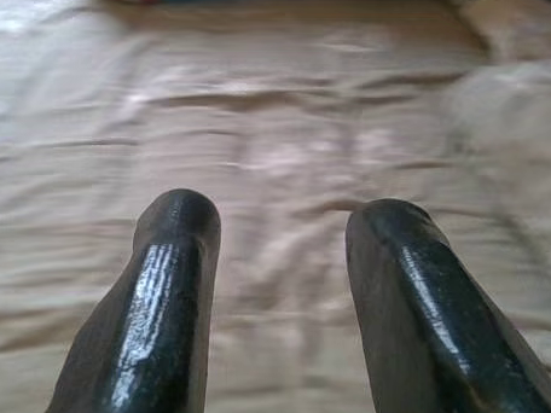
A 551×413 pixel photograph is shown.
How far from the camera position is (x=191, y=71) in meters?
0.718

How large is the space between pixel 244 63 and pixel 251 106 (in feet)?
0.375

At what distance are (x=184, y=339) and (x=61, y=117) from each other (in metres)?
0.628

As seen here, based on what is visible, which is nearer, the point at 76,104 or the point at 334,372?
the point at 334,372

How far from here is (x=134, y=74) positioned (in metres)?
0.700

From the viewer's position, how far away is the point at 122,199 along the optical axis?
0.533 metres

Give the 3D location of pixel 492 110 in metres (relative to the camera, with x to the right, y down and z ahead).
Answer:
(0.255, -0.114, 0.584)

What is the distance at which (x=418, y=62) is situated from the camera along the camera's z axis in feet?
2.625

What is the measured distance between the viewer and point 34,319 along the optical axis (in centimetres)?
42.4

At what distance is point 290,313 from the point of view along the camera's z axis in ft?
1.478

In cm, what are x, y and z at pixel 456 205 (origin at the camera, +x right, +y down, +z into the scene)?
(20.5, -0.1, 56.6)

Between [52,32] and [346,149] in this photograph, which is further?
[52,32]

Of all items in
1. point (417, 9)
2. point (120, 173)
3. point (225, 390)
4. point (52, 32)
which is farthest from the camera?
point (417, 9)

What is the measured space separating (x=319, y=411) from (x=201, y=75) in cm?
50.3

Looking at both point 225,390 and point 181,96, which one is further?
point 181,96

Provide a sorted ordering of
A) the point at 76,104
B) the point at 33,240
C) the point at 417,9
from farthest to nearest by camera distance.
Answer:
the point at 417,9 → the point at 76,104 → the point at 33,240

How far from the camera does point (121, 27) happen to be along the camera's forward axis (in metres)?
0.787

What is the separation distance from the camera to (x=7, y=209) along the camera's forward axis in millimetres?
506

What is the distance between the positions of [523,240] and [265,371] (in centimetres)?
30.5

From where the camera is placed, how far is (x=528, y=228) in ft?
1.656

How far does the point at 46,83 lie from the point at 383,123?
0.472m

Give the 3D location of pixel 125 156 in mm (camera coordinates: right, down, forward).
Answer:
(-183, -61, 580)

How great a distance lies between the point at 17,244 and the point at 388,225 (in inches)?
18.93
